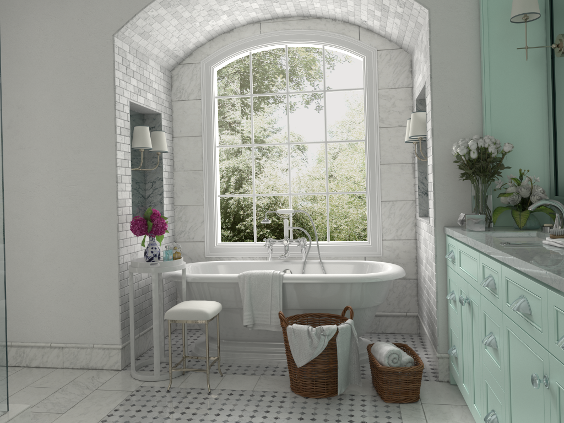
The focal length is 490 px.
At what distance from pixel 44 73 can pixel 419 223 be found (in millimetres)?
3529

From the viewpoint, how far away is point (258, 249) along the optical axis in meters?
5.04

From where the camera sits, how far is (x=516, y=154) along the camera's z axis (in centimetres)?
345

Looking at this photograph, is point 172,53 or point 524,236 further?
point 172,53

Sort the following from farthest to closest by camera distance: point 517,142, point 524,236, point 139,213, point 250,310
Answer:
point 139,213
point 250,310
point 517,142
point 524,236

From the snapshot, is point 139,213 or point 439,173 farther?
point 139,213

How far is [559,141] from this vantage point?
3.27 metres

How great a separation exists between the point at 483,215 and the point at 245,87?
307 inches

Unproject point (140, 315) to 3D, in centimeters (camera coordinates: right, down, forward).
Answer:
(-126, 111, 433)

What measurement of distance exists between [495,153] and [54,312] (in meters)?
3.65

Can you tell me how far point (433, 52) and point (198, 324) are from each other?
9.69 feet

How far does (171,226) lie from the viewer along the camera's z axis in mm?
5087

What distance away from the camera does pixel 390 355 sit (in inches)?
129

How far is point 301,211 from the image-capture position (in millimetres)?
4812

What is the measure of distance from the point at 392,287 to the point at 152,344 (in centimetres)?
238

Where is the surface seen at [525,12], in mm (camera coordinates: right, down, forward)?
(1572, -1151, 3154)

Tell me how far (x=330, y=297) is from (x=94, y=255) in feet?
6.45

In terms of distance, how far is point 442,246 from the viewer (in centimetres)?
359

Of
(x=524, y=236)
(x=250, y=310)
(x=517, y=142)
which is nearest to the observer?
(x=524, y=236)

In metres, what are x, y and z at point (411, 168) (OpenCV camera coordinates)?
(1.27, -0.22, 4.80)

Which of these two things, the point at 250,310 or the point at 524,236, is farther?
the point at 250,310

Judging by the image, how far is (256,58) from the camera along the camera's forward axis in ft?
33.7

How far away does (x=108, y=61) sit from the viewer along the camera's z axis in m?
4.01
